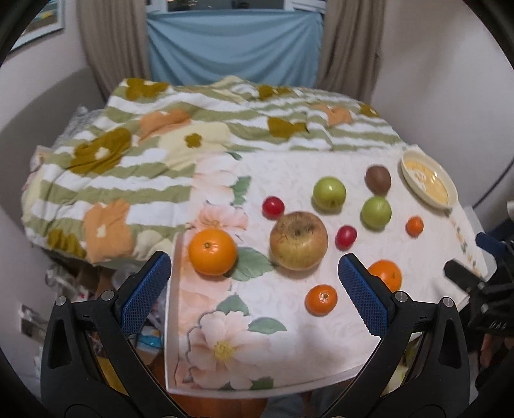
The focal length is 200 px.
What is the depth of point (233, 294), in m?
0.22
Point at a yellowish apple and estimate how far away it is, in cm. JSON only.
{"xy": [298, 240], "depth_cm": 20.7}
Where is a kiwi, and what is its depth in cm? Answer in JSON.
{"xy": [378, 179], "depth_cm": 31.6}
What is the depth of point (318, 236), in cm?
20.9
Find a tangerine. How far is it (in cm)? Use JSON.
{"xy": [321, 299], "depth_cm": 19.0}
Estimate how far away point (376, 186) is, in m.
0.32
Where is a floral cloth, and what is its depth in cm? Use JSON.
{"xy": [289, 337], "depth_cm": 18.3}
